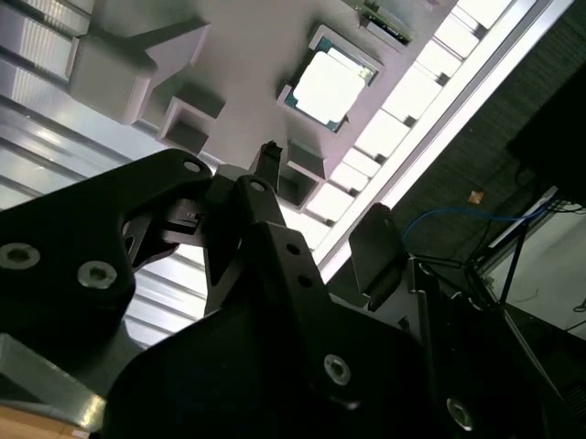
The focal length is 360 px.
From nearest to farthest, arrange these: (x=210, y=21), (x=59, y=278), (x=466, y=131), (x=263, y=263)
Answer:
(x=59, y=278) → (x=263, y=263) → (x=210, y=21) → (x=466, y=131)

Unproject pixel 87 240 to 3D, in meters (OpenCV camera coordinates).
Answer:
(-0.040, 0.005, 0.071)

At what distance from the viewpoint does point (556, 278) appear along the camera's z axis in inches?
50.19

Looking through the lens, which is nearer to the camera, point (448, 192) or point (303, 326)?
point (303, 326)

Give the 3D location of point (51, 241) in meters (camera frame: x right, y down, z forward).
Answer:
(-0.045, 0.005, 0.067)

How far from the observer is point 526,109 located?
1.083m

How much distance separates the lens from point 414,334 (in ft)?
0.291

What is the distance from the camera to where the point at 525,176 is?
3.920 ft

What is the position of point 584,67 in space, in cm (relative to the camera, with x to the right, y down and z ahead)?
(82.4, -42.2, 100.9)

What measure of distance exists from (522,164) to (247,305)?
4.408 ft

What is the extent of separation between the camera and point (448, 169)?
1198mm

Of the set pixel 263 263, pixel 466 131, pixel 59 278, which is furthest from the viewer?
pixel 466 131

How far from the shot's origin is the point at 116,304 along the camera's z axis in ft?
0.211

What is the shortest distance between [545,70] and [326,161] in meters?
1.061

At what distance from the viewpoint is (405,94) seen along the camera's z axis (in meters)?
0.289

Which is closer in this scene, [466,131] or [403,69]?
[403,69]

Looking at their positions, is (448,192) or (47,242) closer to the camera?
(47,242)

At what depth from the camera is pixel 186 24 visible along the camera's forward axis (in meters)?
0.239

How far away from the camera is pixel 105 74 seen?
145mm

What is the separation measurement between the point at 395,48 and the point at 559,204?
1.043 m

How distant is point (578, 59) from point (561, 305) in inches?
34.43

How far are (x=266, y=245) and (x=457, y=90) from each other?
10.43 inches

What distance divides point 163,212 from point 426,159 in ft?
0.889
